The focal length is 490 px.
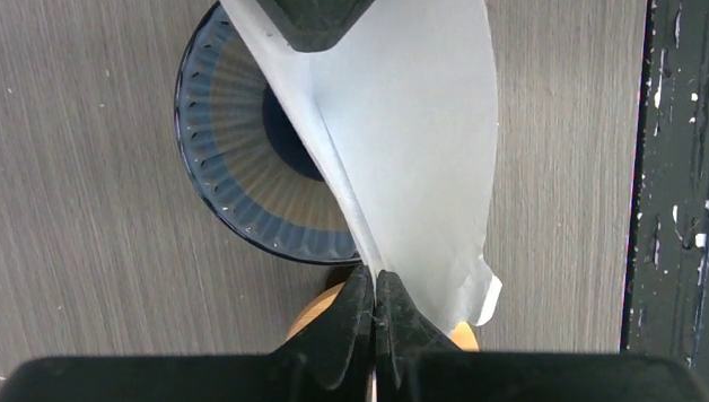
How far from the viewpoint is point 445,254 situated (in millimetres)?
135

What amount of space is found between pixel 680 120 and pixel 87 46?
42.0 cm

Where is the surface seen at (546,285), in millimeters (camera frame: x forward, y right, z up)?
(378, 154, -67)

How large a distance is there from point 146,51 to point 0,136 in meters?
0.115

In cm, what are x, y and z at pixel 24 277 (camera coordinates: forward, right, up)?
(36.2, -23.9, -5.6)

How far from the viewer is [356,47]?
0.134m

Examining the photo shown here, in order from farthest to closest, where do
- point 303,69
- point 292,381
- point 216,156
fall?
1. point 216,156
2. point 303,69
3. point 292,381

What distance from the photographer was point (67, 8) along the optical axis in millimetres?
324

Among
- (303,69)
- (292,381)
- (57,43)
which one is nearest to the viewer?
(292,381)

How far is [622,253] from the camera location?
1.228 ft

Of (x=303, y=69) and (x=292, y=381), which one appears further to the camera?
(x=303, y=69)

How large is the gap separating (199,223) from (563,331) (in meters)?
0.300

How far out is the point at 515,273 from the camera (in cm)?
37.5

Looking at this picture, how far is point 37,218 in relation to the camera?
353mm

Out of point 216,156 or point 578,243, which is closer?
point 216,156

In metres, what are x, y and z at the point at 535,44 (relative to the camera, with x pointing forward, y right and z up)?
(0.338, 0.127, 0.109)

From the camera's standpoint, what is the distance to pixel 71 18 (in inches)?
12.81

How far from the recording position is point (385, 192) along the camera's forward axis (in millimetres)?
136

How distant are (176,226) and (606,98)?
1.069 ft

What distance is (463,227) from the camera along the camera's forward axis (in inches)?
5.31

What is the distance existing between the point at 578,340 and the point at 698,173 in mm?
161

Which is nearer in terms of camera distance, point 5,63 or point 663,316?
point 5,63

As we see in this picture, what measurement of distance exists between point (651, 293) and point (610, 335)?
49mm
